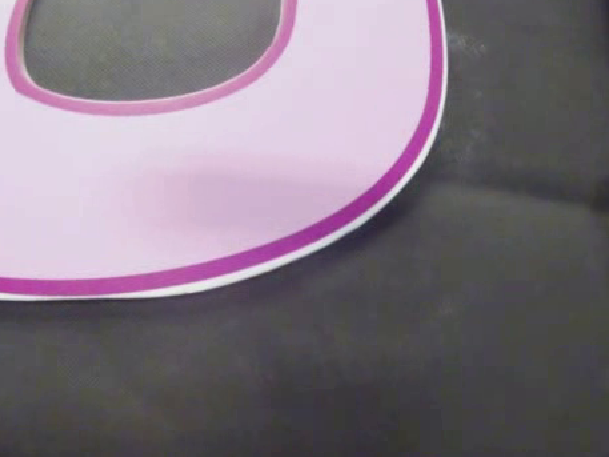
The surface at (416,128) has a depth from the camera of 15 centimeters.
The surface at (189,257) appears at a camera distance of 14 centimeters.
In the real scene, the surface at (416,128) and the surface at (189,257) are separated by 9 centimeters, point to point.
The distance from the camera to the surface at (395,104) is 15 centimeters.
